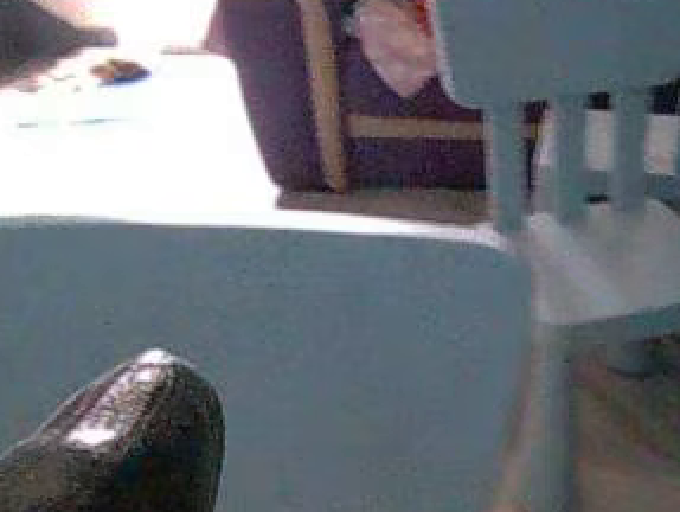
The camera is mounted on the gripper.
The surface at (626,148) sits 128 centimetres from the camera.
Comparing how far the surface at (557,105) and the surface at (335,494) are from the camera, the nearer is the surface at (335,494).
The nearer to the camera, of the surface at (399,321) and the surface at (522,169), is the surface at (399,321).
